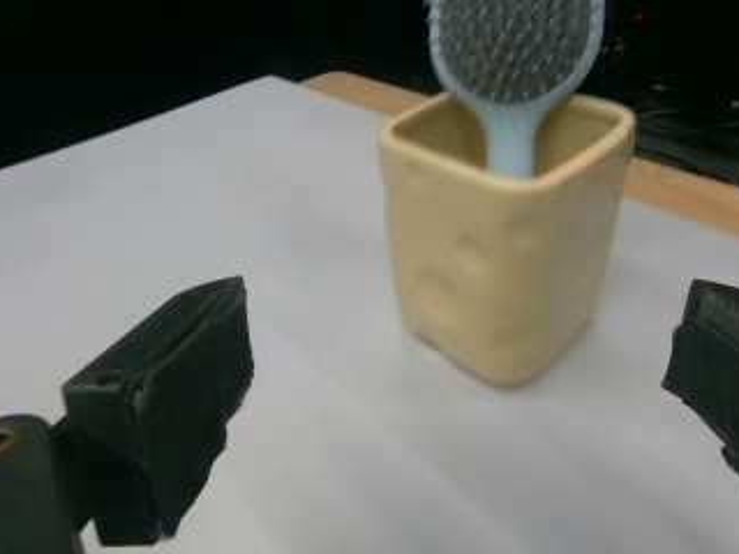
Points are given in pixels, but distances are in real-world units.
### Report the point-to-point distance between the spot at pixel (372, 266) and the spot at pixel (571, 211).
about 15.8 centimetres

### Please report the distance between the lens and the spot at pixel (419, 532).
about 18.7 centimetres

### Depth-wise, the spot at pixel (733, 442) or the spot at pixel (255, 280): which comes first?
the spot at pixel (733, 442)

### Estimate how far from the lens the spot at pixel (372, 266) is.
about 31.3 centimetres

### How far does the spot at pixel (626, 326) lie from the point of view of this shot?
about 24.9 centimetres

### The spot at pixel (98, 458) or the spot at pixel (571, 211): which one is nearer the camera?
the spot at pixel (98, 458)

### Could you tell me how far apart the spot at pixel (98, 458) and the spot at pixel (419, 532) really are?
about 15.0 centimetres

